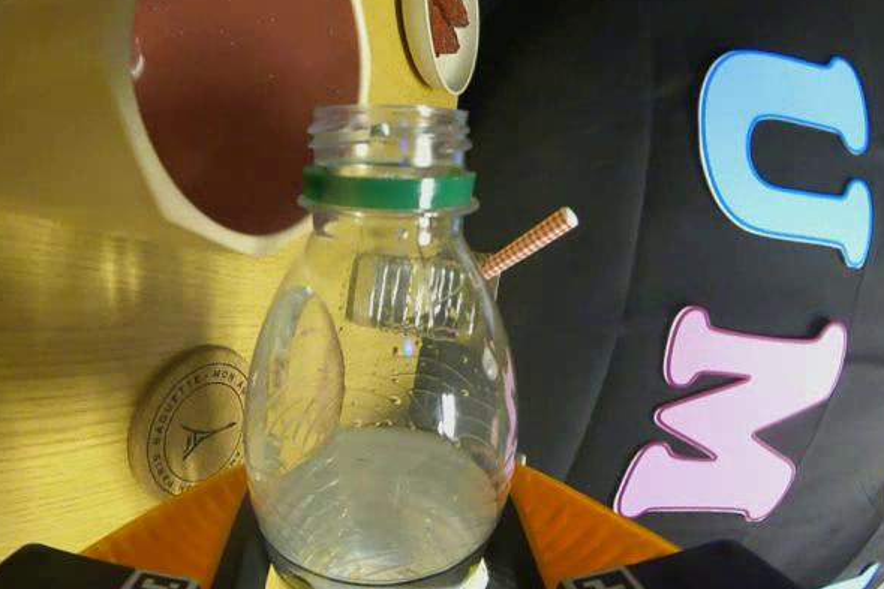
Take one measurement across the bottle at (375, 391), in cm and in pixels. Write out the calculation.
Real size ≈ 5.4 cm
Edges: (249, 391), (513, 391)
Size in the image = 513 − 249 = 264 px
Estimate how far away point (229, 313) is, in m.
0.262
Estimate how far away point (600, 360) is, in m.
0.551
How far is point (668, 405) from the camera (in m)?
0.515
